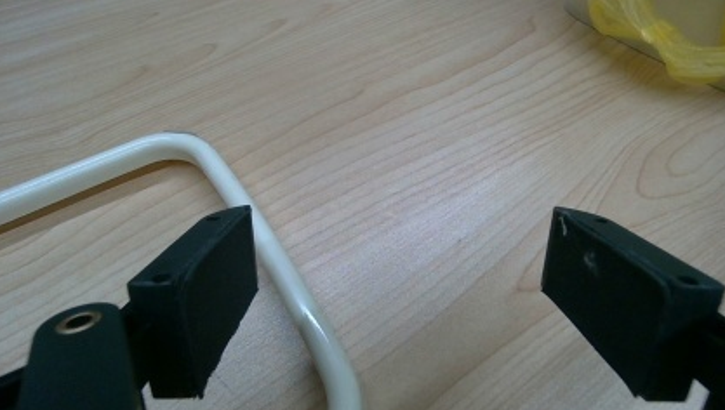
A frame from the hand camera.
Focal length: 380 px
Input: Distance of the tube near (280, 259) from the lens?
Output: 0.128 metres or so.
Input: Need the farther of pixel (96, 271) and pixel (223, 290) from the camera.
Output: I'd go with pixel (96, 271).
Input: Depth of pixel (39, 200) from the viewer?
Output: About 0.153 metres from the camera.
